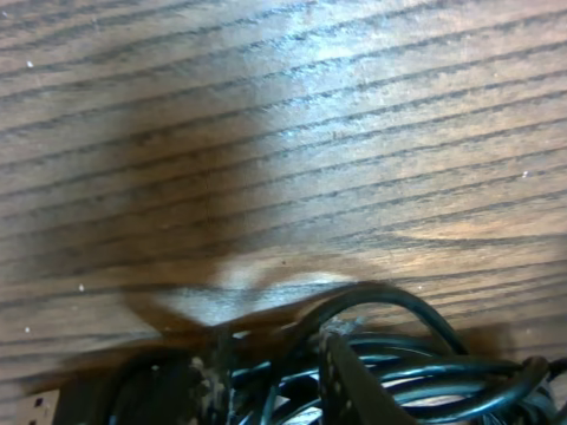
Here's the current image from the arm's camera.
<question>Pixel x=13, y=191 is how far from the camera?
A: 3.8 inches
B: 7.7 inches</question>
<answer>A</answer>
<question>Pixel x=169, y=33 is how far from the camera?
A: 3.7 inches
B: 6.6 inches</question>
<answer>A</answer>
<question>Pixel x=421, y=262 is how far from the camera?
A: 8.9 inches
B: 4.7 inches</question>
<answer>B</answer>
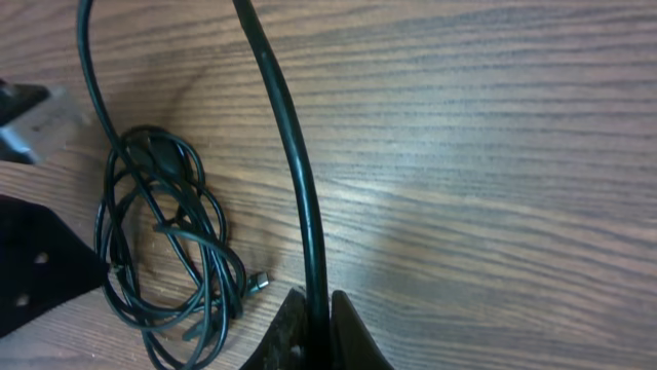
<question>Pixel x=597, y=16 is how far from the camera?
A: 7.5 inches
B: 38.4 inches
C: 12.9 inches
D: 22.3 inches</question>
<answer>A</answer>
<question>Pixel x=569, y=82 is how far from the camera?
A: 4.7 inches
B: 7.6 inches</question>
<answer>B</answer>
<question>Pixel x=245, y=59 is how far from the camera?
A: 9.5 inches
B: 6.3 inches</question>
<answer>A</answer>
